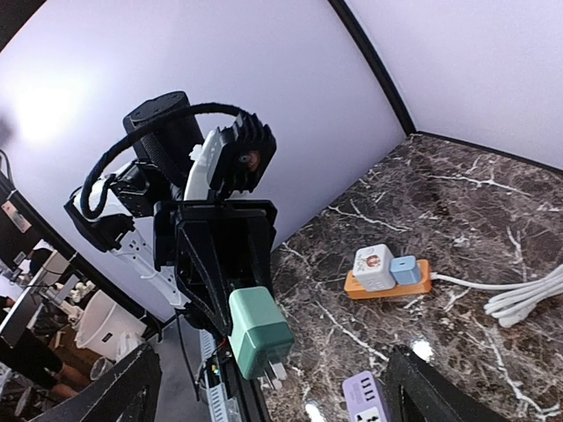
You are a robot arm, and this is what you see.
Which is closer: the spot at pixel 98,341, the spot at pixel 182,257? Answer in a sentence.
Measured from the camera, the closer of the spot at pixel 98,341 and the spot at pixel 182,257 is the spot at pixel 182,257.
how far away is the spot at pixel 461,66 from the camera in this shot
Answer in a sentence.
In camera coordinates, the spot at pixel 461,66 has a depth of 513 mm.
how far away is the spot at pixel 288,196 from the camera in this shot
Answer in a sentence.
By my estimate, the spot at pixel 288,196 is 842 mm from the camera.
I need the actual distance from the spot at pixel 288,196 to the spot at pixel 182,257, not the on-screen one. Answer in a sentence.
Measured in 3D, the distance from the spot at pixel 288,196 to the spot at pixel 182,257 is 637 mm.
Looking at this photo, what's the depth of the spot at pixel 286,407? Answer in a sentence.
The spot at pixel 286,407 sits 443 mm from the camera.
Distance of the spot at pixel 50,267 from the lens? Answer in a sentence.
The spot at pixel 50,267 appears at a camera distance of 790 mm.
